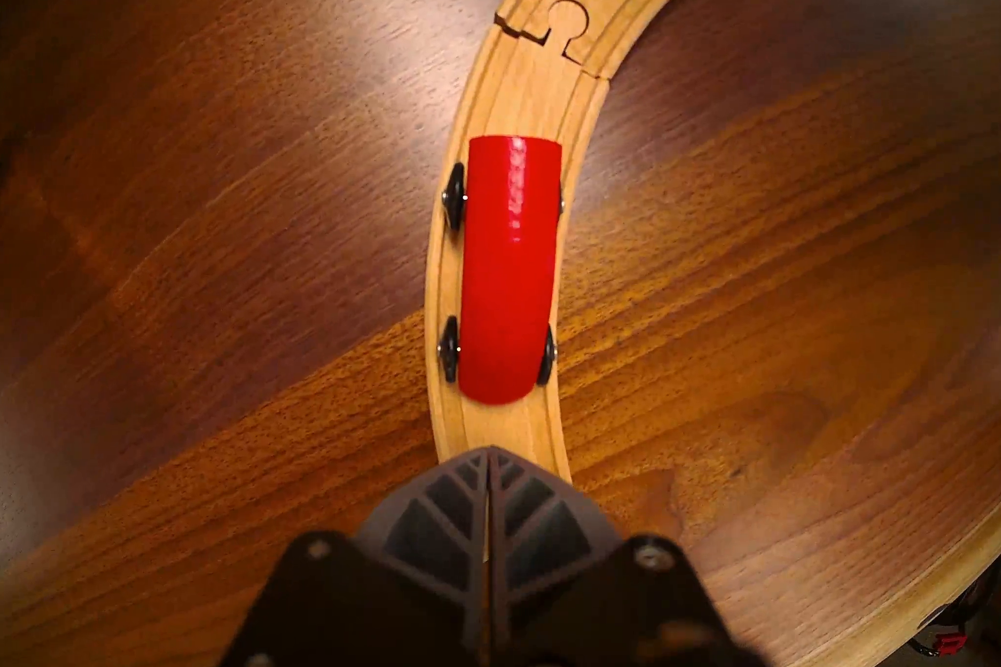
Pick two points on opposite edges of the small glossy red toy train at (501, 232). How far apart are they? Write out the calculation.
Physical span: about 6.6 cm
Endpoints: (497, 404), (504, 136)
Span in pixels = sqrt((504 - 497)^2 + (404 - 136)^2) = 268 px
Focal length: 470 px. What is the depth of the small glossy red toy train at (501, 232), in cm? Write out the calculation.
Depth = focal length * physical span / span in pixels = 470 * 6.6 / 268 = 11.6 cm
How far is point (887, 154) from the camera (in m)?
0.155
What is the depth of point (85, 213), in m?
0.142
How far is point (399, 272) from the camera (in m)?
0.151
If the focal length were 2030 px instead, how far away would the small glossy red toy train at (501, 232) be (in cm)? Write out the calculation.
Depth = focal length * physical span / span in pixels = 2030 * 6.6 / 268 = 50.0 cm
